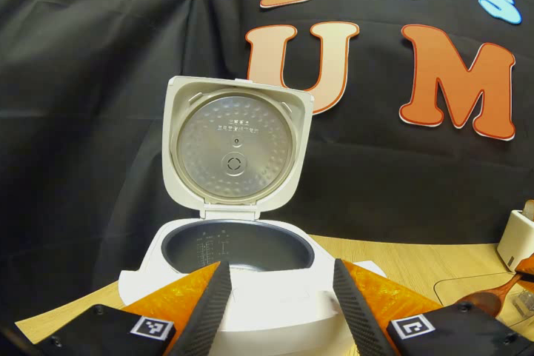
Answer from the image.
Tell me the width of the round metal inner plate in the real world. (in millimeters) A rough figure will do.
197 mm.

